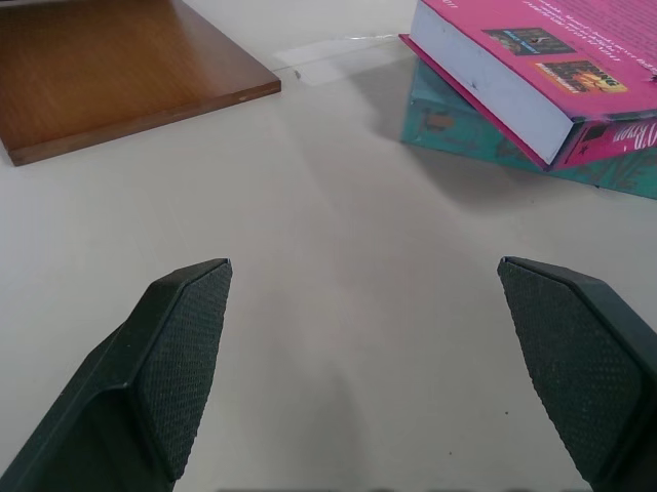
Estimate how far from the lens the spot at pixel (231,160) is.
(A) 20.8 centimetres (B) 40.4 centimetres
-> (A) 20.8 centimetres
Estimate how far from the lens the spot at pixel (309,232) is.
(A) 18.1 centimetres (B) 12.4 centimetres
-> (A) 18.1 centimetres
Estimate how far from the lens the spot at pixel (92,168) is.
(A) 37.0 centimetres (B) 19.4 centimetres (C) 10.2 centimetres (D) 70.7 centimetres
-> (B) 19.4 centimetres
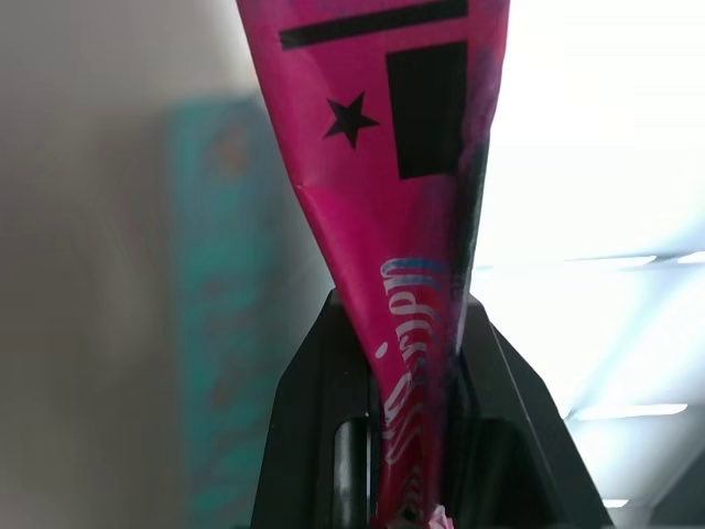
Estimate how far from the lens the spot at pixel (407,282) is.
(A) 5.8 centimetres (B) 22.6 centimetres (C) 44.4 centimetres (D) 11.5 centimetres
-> (A) 5.8 centimetres
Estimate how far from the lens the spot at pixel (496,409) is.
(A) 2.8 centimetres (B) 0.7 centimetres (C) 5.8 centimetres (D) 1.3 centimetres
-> (C) 5.8 centimetres
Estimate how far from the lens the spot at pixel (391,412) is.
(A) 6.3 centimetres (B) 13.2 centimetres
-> (A) 6.3 centimetres
